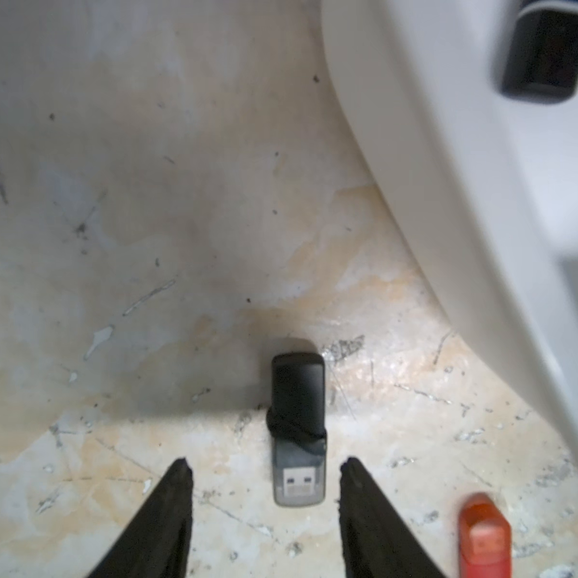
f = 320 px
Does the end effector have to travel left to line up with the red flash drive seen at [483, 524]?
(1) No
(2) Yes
(1)
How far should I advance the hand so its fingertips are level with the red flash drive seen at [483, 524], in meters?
0.009 m.
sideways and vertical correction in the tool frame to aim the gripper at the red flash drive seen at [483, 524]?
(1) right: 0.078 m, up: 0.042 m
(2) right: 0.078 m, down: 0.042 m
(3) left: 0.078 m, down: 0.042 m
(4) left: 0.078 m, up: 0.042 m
(2)
